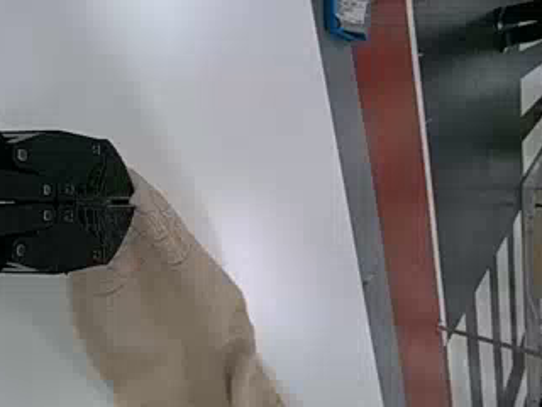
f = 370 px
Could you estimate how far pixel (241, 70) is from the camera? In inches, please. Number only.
18.7
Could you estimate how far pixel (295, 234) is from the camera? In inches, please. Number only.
22.3
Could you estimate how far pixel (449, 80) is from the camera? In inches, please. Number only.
132.7
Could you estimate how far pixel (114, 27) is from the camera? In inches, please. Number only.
14.2
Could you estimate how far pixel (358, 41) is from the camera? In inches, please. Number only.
86.5
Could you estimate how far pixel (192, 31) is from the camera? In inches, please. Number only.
16.6
